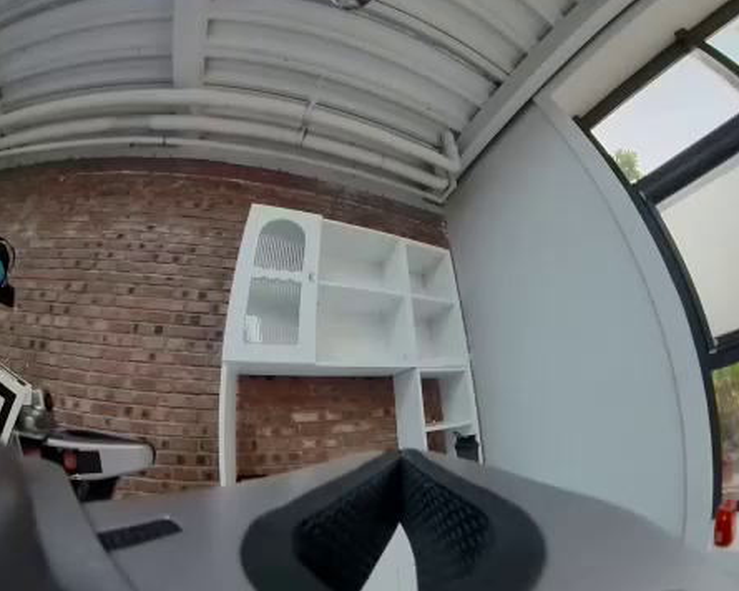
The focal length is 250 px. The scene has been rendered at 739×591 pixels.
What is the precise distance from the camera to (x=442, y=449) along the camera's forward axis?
44.52 inches

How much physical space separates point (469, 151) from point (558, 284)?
3.907 feet

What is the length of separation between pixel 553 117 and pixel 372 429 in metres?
1.943

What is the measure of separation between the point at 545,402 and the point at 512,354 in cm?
30.5

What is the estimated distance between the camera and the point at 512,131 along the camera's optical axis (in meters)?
1.376

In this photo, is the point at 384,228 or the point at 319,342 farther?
the point at 384,228

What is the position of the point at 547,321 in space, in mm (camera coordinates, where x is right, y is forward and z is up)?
(832, 1009, -104)

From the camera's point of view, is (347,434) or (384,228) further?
(384,228)

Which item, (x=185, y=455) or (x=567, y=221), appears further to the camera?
(x=567, y=221)

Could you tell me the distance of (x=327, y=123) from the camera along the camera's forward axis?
128.9 cm

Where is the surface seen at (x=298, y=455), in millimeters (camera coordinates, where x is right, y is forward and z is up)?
(-318, 929, -668)

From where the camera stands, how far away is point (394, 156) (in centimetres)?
163.5

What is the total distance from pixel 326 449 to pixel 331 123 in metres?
1.655

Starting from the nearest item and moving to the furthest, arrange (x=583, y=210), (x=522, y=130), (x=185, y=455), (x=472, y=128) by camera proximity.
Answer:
(x=185, y=455), (x=583, y=210), (x=522, y=130), (x=472, y=128)

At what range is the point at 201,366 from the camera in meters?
0.949

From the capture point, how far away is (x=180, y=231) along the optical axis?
1.170 m

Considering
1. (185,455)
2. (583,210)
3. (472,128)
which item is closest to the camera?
(185,455)

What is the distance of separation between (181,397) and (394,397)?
96.5cm

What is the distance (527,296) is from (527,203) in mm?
535

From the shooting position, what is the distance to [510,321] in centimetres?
121.0

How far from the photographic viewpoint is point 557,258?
1.011 metres

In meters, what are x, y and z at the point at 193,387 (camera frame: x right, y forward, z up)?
(-0.739, 0.901, -0.359)

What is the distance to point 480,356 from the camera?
1.363 metres
